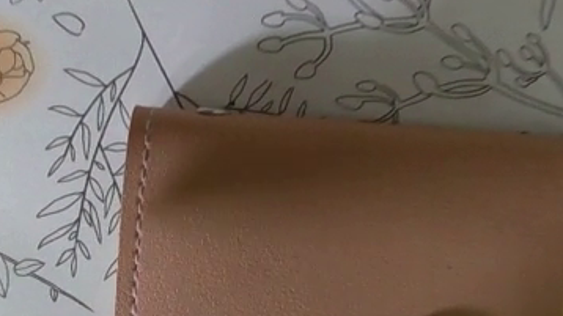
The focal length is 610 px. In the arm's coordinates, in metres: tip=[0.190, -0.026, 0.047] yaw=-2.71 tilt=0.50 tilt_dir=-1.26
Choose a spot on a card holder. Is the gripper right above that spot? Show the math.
Card holder: at (368, 242)
Spot straight below the gripper: (254, 272)
Gap right in the image ~ 0.021 m
Gap up in the image ~ 0.005 m
Image right, in the arm's axes = (cos(yaw), sin(yaw)) = (cos(-2.71), sin(-2.71)) = (-0.908, -0.418)
Image up, in the arm's axes = (-sin(yaw), cos(yaw)) = (0.418, -0.908)
Move = gap right * image right + gap up * image up = 0.021 * (-0.908, -0.418) + 0.005 * (0.418, -0.908) = (-0.017, -0.013) m
Target = tip + move = (0.190, -0.026) + (-0.017, -0.013) = (0.173, -0.039) m
Distance to move = sqrt((-0.017)**2 + (-0.013)**2) = 0.021 m
Lined up (within 0.02 m)? 0.021 >= 0.02, so no
